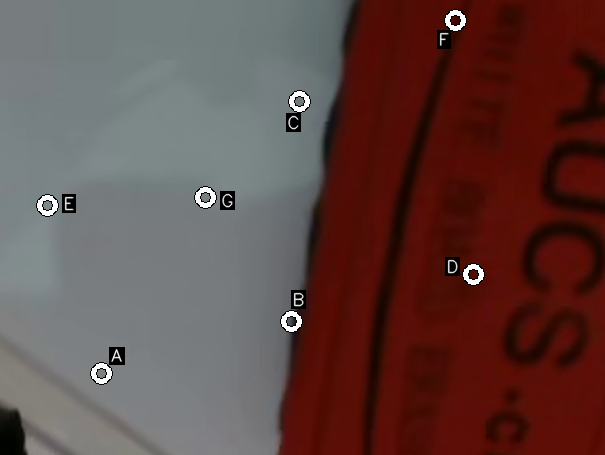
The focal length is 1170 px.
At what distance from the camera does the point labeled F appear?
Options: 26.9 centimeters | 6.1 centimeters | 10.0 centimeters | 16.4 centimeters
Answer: 16.4 centimeters
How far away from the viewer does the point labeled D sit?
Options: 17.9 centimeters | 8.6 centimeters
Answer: 17.9 centimeters
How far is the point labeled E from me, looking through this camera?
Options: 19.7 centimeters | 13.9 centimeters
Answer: 19.7 centimeters
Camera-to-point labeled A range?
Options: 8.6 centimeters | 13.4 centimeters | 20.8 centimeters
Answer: 20.8 centimeters
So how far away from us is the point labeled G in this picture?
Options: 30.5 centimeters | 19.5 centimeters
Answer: 19.5 centimeters
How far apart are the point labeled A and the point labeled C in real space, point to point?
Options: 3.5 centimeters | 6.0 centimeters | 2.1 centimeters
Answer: 6.0 centimeters
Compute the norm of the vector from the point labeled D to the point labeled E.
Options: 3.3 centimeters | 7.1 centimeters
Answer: 7.1 centimeters
